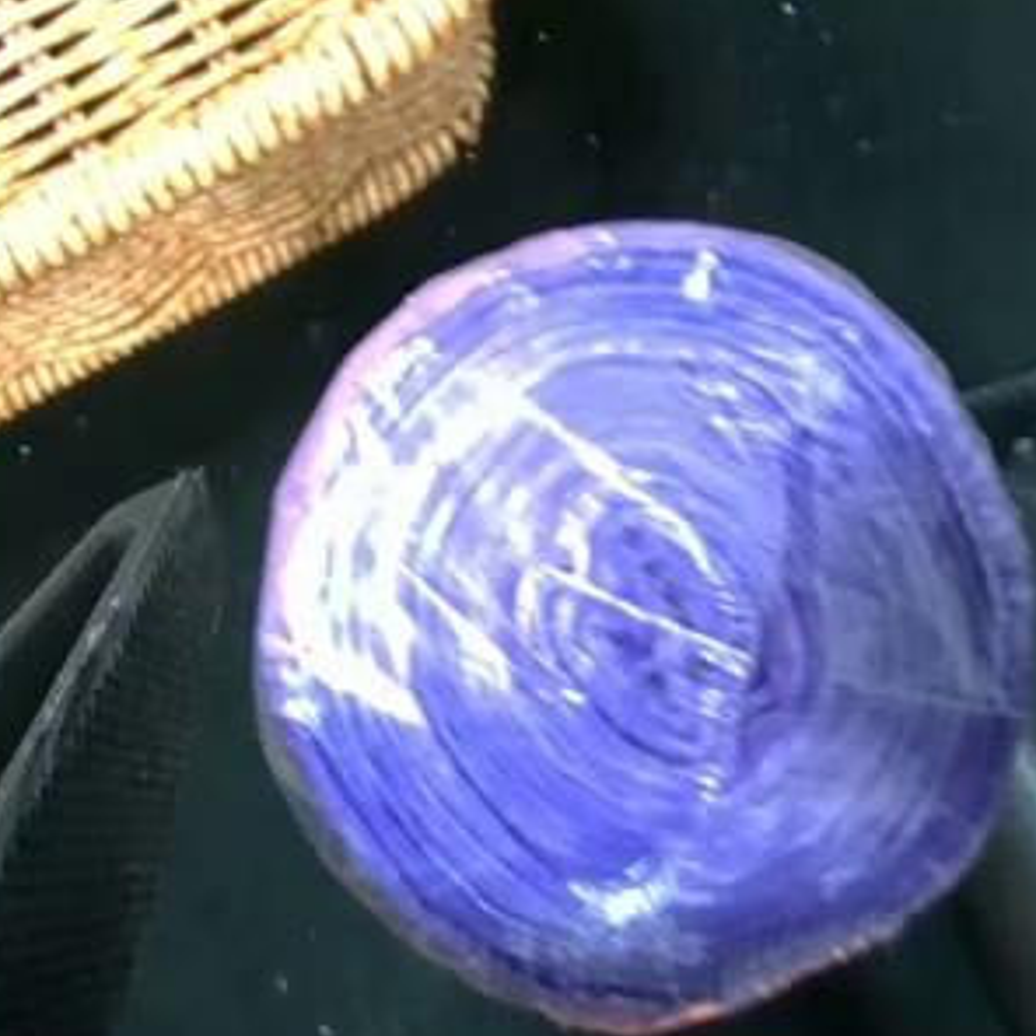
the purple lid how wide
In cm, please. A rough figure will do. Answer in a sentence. For the purple lid, the width is 6 cm.
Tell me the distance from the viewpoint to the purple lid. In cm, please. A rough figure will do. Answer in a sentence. The depth at the purple lid is 8 cm.
